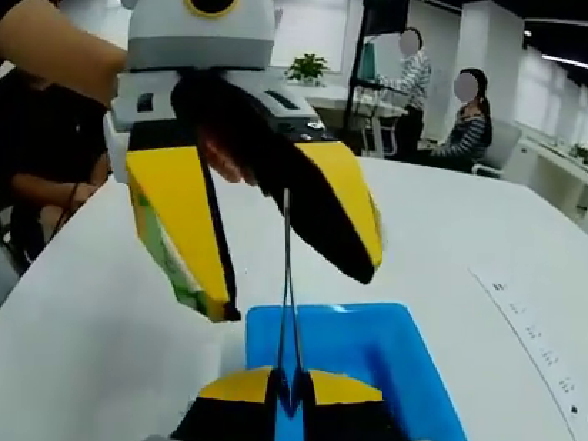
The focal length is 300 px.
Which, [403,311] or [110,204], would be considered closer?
[403,311]

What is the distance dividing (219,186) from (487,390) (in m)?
0.473

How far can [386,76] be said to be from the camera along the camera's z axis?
5.449 feet

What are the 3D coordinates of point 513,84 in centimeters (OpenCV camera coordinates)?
(297.8, -189.5, 300.1)

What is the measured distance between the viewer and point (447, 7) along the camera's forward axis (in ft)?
10.688

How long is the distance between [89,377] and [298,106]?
0.242m

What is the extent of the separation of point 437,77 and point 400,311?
466.8 centimetres

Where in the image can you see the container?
(363, 358)

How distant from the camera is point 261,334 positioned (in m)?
0.189

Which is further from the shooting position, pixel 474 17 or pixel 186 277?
pixel 474 17

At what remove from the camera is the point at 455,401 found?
0.191 meters

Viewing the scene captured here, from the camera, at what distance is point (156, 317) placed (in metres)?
0.242

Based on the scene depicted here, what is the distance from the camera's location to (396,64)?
1.813 metres

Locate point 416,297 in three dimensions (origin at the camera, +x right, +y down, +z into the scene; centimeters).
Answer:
(13.4, 8.4, 30.4)

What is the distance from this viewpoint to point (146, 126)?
3.52 inches

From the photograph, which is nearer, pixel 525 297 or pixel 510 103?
pixel 525 297

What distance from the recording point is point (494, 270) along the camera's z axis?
36.2cm

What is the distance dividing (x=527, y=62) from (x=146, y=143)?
5418mm
